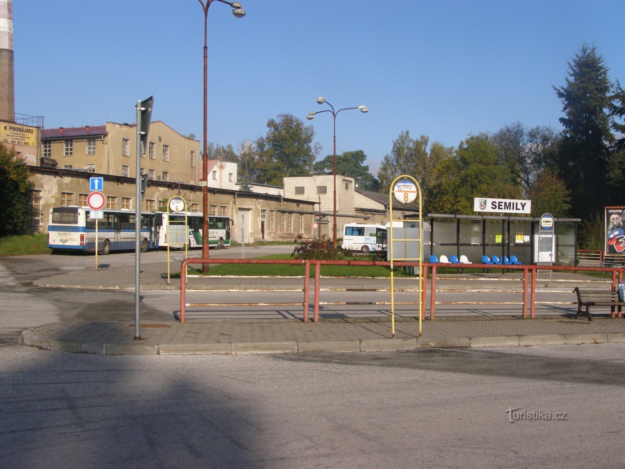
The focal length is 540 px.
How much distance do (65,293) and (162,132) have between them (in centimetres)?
4744

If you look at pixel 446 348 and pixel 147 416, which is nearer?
pixel 147 416

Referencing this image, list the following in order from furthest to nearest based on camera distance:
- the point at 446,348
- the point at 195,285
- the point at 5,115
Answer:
the point at 5,115 > the point at 195,285 > the point at 446,348

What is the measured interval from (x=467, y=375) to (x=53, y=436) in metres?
5.06

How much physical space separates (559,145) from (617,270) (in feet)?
172

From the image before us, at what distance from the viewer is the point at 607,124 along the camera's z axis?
56.6 meters

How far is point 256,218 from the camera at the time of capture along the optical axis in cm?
5797

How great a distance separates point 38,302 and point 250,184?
66055 mm

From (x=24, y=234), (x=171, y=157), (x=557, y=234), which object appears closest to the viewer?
(x=557, y=234)

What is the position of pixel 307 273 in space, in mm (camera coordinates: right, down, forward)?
(-98, 738, 10156)

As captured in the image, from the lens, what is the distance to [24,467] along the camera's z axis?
4039mm

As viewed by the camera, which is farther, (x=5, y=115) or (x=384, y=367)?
(x=5, y=115)

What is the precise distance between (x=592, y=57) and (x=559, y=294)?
5157 cm

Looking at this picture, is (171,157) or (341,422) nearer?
(341,422)

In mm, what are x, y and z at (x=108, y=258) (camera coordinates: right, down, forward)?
(-11836, 1372, 31141)

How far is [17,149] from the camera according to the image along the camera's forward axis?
46.8m

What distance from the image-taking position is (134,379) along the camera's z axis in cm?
663

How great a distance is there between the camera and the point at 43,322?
35.2 feet

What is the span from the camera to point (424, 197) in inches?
3000

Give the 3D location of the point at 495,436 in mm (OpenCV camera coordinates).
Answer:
(1715, 1887, 5020)

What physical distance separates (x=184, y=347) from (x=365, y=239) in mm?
35169

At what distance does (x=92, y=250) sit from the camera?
33.3 meters

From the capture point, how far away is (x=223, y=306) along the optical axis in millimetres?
11945
